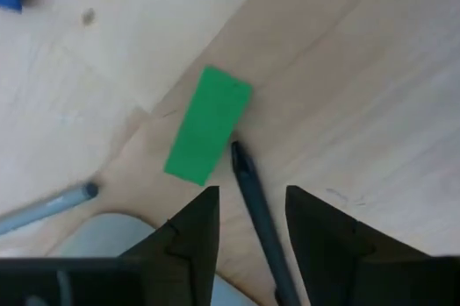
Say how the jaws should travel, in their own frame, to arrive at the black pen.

0.4 cm to the left, 1.0 cm up, 1.5 cm forward

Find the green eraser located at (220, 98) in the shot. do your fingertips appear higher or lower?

lower

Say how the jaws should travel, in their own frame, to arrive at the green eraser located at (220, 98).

1.3 cm to the left, 3.7 cm up, 1.1 cm forward

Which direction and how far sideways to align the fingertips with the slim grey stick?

8.1 cm to the left

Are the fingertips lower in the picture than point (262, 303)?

no

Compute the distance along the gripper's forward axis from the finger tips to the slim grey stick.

2.2 cm

